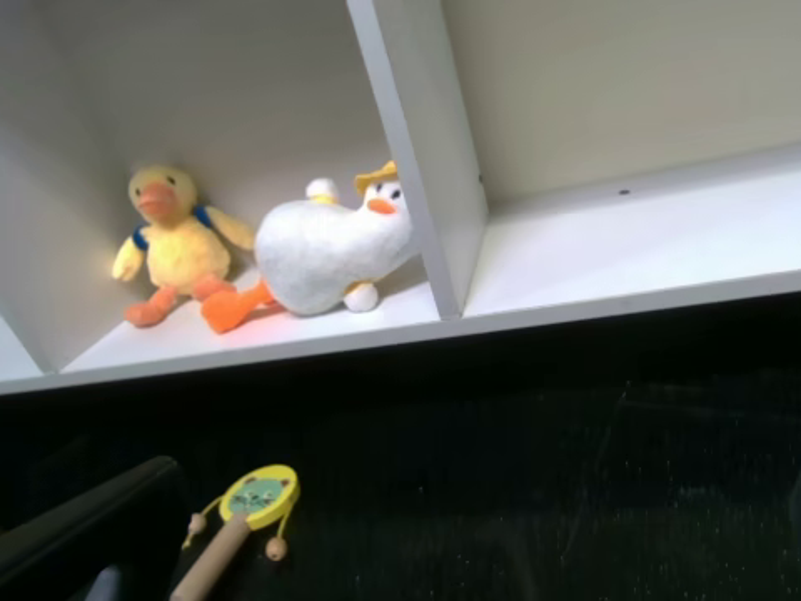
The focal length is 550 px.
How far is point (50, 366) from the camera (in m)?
0.406
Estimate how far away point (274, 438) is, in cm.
41.5
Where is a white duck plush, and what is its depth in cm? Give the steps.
Pixel: (329, 249)
Opposite edges: (291, 203), (317, 313)
Apparent size = √((317 − 291)² + (313 − 203)²) = 113 px
Physical size ≈ 7.5 cm
Depth = focal length × physical size / apparent size = 550 × 7.5 / 113 = 36.5 cm
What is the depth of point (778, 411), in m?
0.312
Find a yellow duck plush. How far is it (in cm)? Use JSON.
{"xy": [177, 242], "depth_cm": 45.0}
